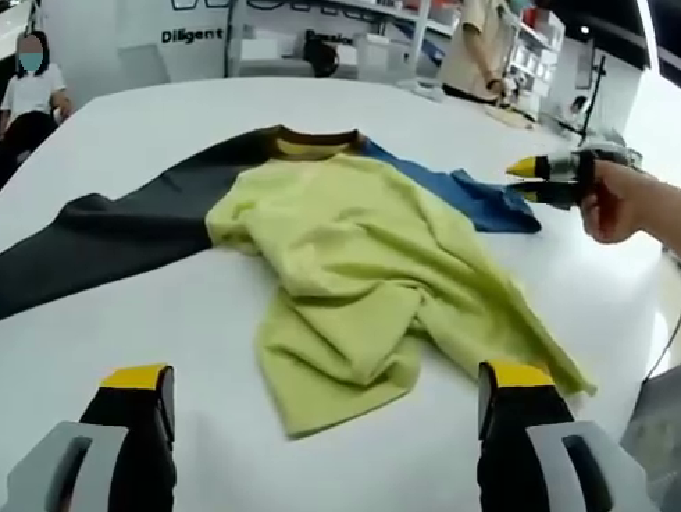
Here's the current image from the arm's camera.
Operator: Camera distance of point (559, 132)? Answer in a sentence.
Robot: Point (559, 132) sits about 144.4 cm away.
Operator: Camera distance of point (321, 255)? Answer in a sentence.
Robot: Point (321, 255) sits about 21.6 cm away.
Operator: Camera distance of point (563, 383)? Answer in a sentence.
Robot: Point (563, 383) sits about 16.4 cm away.
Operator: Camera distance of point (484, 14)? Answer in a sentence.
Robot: Point (484, 14) sits about 99.1 cm away.
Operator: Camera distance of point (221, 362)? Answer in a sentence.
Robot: Point (221, 362) sits about 15.5 cm away.
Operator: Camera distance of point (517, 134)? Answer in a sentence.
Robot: Point (517, 134) sits about 89.5 cm away.
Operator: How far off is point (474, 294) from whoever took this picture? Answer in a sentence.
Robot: It's 20.9 cm away.
